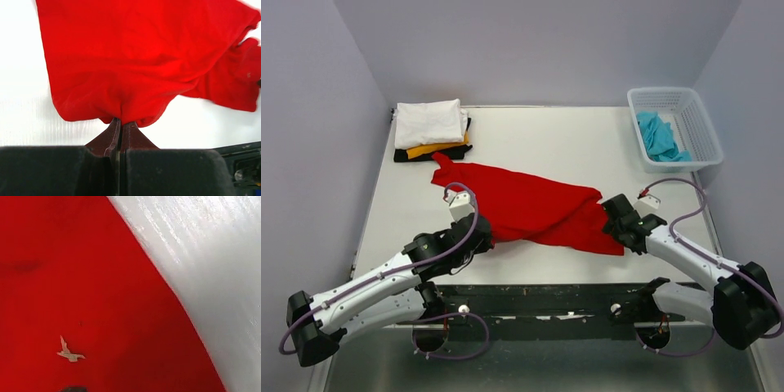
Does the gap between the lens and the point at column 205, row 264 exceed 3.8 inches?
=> Yes.
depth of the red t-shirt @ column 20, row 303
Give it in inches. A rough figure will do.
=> 7 inches.
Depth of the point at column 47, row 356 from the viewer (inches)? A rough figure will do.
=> 7 inches.
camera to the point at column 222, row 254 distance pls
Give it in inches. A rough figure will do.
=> 6 inches.
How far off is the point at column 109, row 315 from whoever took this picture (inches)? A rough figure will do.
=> 7 inches.
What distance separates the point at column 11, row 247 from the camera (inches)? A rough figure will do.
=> 7 inches.
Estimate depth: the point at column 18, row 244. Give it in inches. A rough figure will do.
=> 7 inches.
